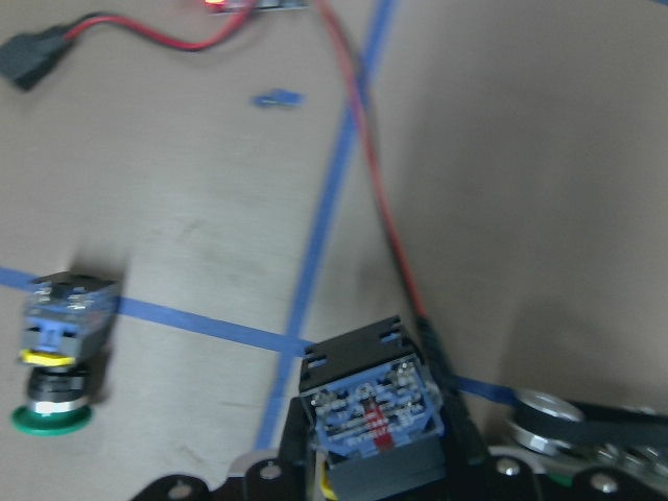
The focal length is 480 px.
point-to-point distance the surface at [373, 207]–the surface at [50, 132] ... 17.9 cm
viewer distance to the surface at [373, 207] ... 26.9 cm
estimated depth of the surface at [33, 45] ... 24.3 cm
the surface at [540, 87] distance to camera ... 26.6 cm
estimated depth of the surface at [50, 132] ... 26.0 cm
the surface at [332, 38] behind the surface at [443, 467] (depth) ... 14.0 cm
distance camera to the surface at [164, 33] ... 25.6 cm
